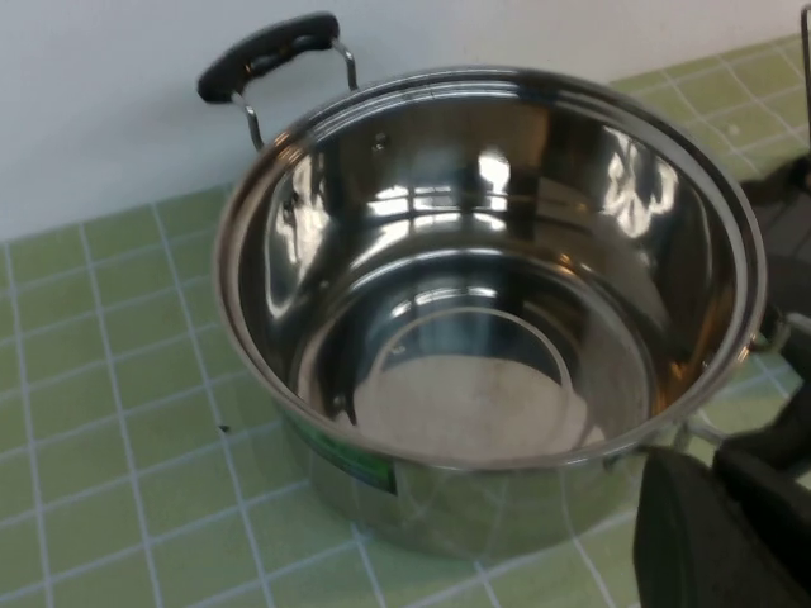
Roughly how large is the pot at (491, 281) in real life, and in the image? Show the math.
Real size ~ 22.5 cm
Opposite edges: (216, 241), (729, 373)
Size in the image = sqrt((729 - 216)**2 + (373 - 241)**2) = 530 px
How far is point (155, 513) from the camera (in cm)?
41.5
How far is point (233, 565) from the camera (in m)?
0.394
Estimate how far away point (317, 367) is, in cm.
45.0
